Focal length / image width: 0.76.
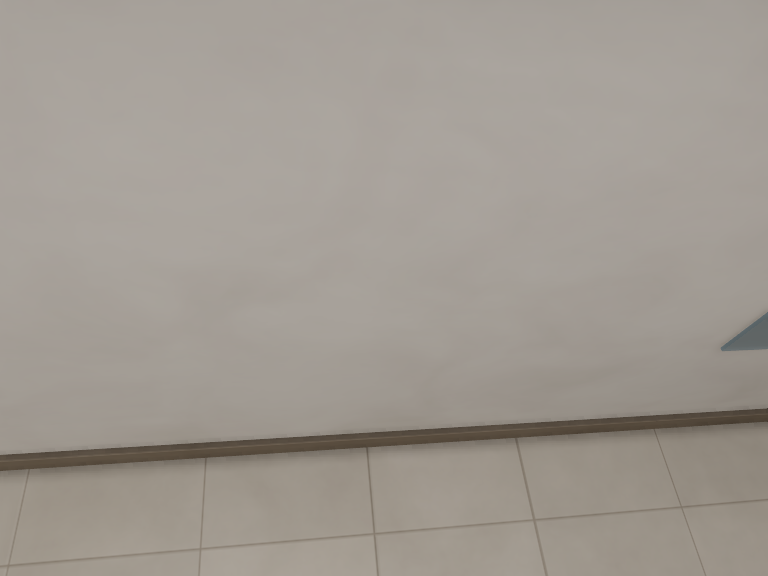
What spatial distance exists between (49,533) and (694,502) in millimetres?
1964

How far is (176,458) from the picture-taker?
177.9cm

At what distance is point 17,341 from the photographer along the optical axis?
3.741 feet

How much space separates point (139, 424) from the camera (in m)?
1.569

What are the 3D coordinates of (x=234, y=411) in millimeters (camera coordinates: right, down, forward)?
(-396, 327, 1559)

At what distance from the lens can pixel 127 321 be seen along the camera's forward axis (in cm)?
111.8

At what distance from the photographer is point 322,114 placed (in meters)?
0.743

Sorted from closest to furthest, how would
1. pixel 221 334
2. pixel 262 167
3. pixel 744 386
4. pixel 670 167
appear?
1. pixel 262 167
2. pixel 670 167
3. pixel 221 334
4. pixel 744 386

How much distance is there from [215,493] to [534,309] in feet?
3.680

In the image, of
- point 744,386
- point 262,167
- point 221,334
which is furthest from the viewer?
point 744,386

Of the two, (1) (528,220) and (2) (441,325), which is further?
(2) (441,325)

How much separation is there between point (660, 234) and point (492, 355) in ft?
1.667

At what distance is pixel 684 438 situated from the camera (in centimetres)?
202.9

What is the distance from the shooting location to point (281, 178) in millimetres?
833

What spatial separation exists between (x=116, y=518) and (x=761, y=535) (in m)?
1.987

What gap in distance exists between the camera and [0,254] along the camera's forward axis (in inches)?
35.92

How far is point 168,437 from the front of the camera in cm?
167.6

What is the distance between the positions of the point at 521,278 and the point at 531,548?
1047 mm

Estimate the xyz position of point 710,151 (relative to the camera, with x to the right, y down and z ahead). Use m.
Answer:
(0.486, -0.203, 0.876)

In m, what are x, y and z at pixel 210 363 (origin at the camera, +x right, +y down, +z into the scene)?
(-0.385, 0.168, 1.305)

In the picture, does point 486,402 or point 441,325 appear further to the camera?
point 486,402

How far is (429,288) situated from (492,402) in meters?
0.699

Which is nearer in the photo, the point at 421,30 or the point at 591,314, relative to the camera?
the point at 421,30
